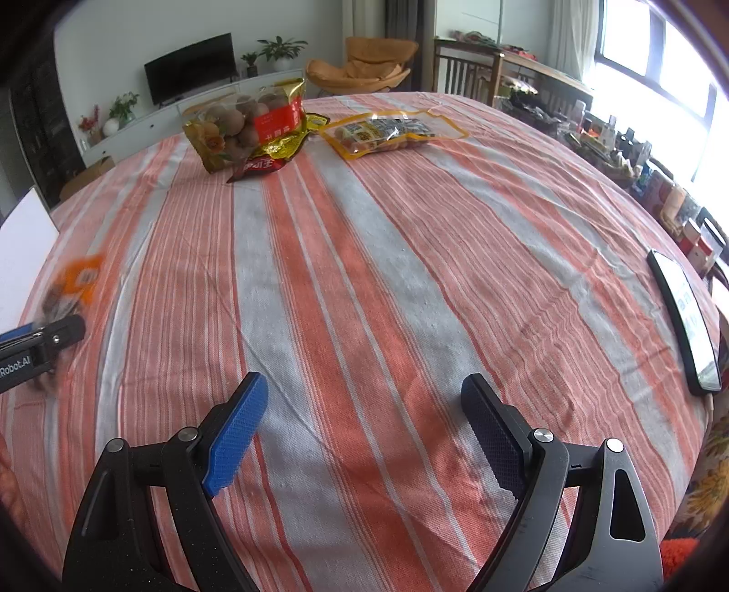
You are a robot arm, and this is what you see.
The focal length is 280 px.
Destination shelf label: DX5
Query: the depth at point 190,98 (cm)? Format: JSON
Result: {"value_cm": 169.9}
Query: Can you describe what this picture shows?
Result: A gripper's two black jaws reach over a table with a striped red and pale cloth, with some packets, a phone and part of another device on it, in a bright room with a TV and a tan chair behind.
Query: Give the depth of point 205,232 relative to the camera. Measure in cm. Format: JSON
Result: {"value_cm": 19.4}
Query: Distance of the point at pixel 260,166 from the lens (cm)? Format: JSON
Result: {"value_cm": 23.8}
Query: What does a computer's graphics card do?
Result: It produces the images that are shown on the screen.
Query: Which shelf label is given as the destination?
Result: DX5
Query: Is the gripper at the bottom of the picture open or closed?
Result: Open
